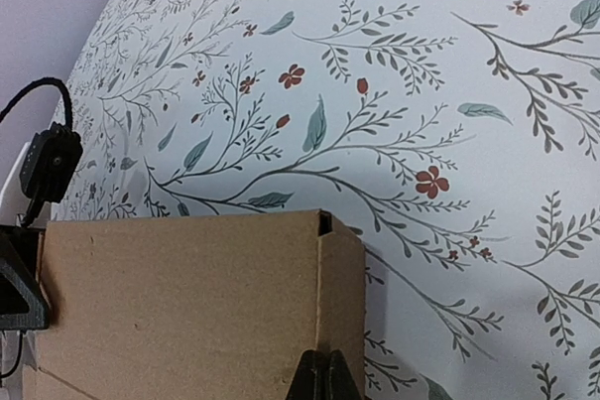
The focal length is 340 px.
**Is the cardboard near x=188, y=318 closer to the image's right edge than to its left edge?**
no

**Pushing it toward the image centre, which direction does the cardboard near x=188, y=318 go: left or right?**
right

